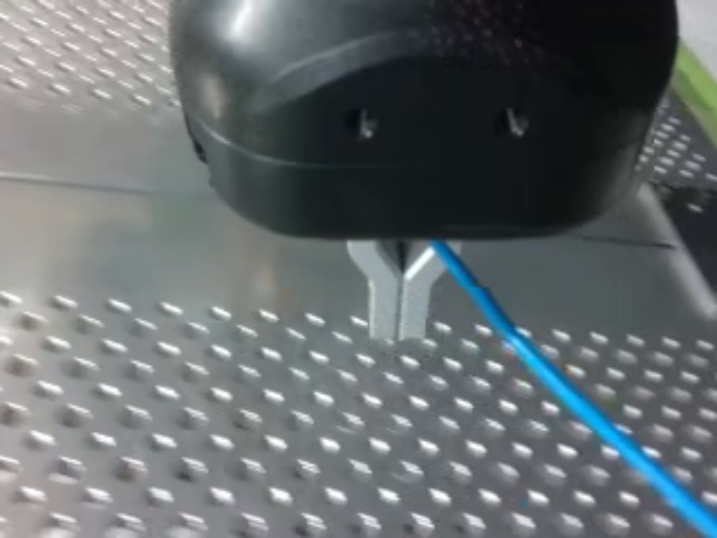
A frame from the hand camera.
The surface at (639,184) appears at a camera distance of 43 cm.
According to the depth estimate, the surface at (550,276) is 35 cm from the camera.
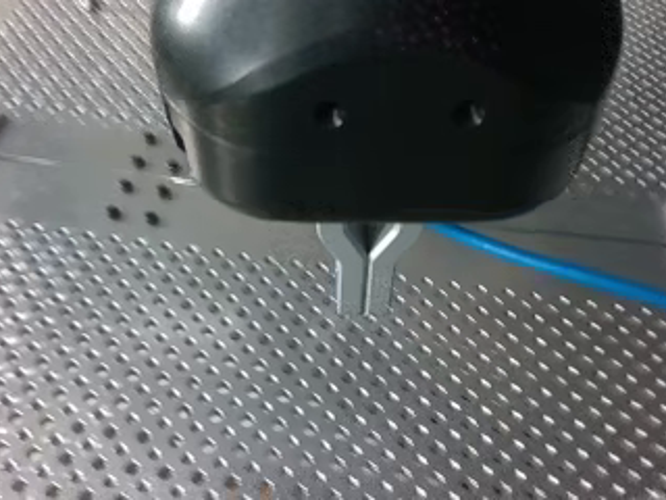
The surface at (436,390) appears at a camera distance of 42 cm.
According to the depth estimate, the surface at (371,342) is 44 cm from the camera.
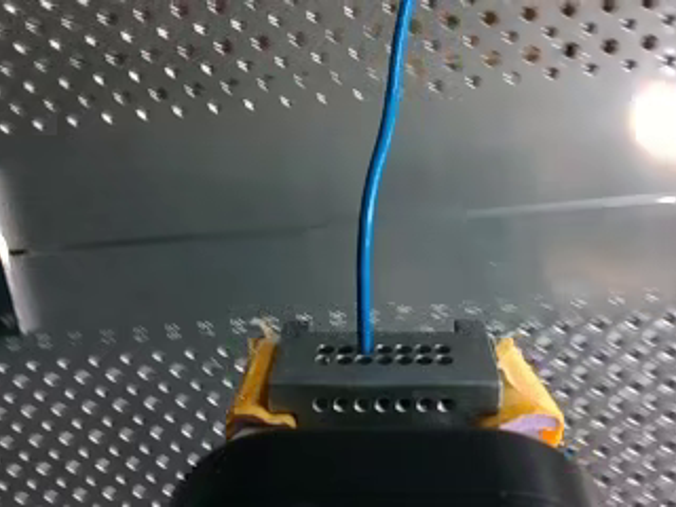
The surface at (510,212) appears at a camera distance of 35 cm.
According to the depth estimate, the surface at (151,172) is 37 cm from the camera.
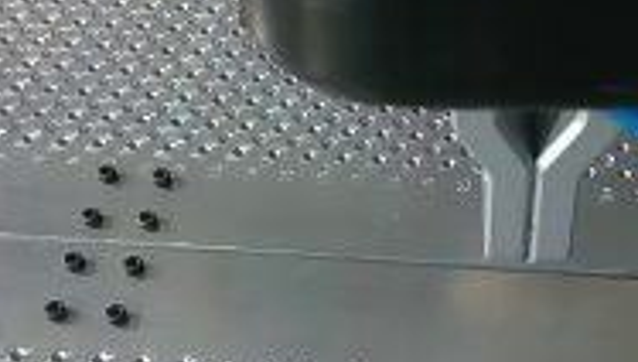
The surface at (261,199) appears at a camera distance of 58 cm.
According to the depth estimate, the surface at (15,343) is 53 cm from the camera.
